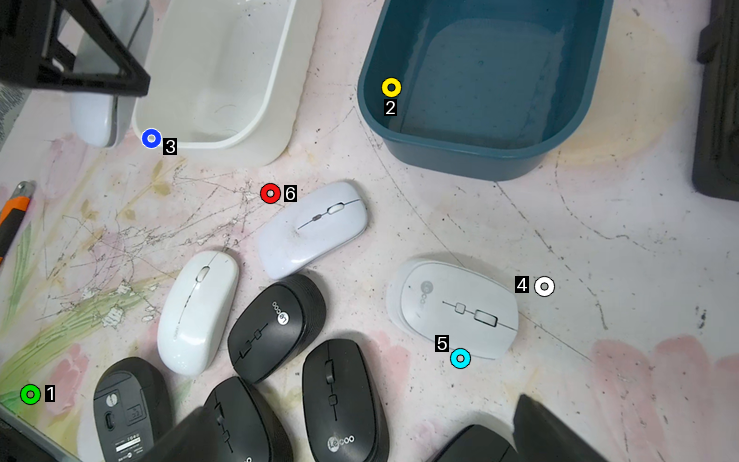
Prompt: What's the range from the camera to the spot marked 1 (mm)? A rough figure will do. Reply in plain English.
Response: The camera is 334 mm from the spot marked 1.

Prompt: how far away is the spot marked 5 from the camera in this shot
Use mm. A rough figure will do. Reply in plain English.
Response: It's roughly 245 mm from the lens.

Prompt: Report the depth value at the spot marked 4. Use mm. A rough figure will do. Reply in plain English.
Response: It's about 244 mm away.

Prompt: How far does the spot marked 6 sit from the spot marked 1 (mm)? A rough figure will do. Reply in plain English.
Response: Around 343 mm, point to point.

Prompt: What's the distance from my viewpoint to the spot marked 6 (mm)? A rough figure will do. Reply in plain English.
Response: Depth: 329 mm.

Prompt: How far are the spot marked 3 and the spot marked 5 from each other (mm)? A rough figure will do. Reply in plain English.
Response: Roughly 345 mm in a straight line.

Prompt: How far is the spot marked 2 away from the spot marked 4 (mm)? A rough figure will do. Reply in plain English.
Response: That's roughly 209 mm.

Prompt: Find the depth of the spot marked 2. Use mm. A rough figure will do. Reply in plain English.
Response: The camera is 301 mm from the spot marked 2.

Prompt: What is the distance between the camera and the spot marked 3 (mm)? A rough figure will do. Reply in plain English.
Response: The camera is 310 mm from the spot marked 3.

